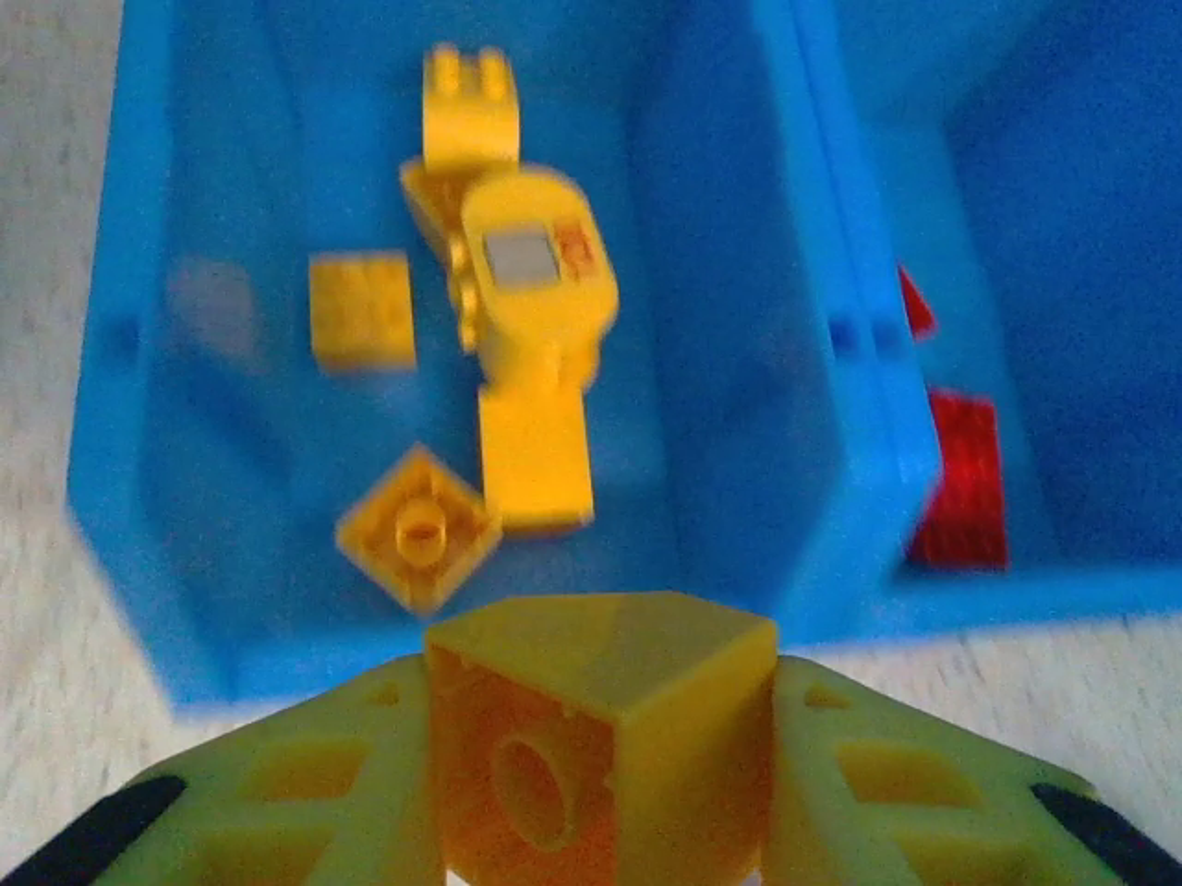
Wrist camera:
breadth of the yellow lego at x=420, y=530: 3.3 cm
the yellow lego at x=420, y=530 z distance from camera: 19.3 cm
